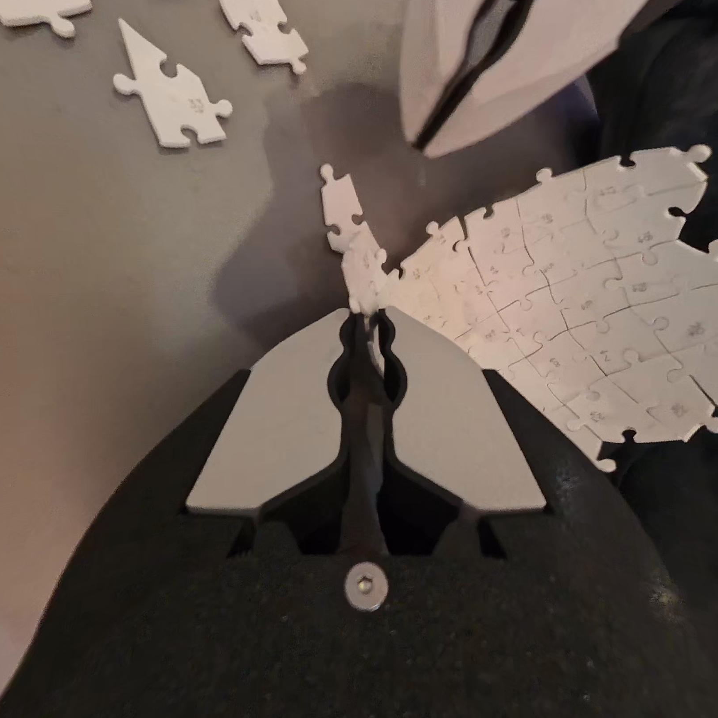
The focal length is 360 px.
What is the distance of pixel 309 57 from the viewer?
0.510ft

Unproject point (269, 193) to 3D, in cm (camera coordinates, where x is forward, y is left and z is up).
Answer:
(14.2, 3.6, 6.7)

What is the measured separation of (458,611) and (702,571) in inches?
11.98

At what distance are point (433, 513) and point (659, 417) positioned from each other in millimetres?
127

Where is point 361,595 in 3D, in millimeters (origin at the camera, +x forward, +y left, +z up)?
(54, -1, -34)

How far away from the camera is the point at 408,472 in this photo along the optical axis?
0.07m

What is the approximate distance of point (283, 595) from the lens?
5.0 centimetres

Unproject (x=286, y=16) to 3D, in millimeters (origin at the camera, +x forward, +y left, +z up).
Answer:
(151, 32, 153)

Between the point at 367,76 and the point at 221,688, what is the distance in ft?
0.73

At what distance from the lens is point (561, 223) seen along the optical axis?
0.485 ft

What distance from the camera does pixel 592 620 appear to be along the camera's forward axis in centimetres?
4.7

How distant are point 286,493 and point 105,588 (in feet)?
0.09

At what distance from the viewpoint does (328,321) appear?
0.379ft

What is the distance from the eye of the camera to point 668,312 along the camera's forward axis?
0.447 ft

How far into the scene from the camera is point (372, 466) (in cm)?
15.6

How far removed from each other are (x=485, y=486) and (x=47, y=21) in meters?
0.18

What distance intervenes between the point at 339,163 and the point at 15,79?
10.8cm

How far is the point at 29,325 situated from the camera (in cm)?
10.4
